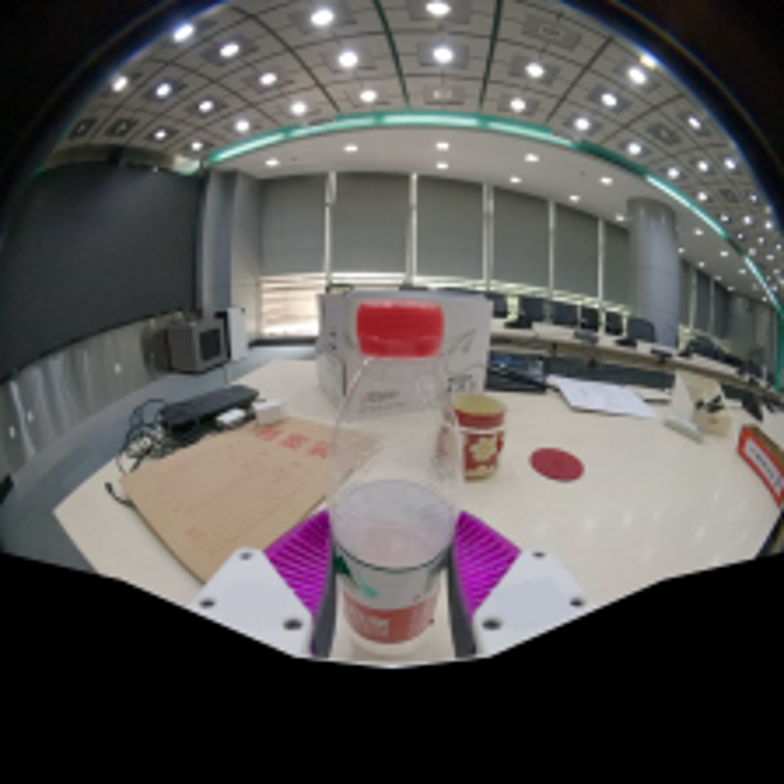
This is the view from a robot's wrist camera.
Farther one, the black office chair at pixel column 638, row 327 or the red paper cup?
The black office chair
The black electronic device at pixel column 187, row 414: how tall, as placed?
About 3.1 centimeters
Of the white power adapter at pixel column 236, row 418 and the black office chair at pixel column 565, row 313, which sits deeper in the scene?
The black office chair
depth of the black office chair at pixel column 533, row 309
About 481.9 centimeters
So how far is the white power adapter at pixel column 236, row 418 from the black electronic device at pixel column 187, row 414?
About 9.5 centimeters
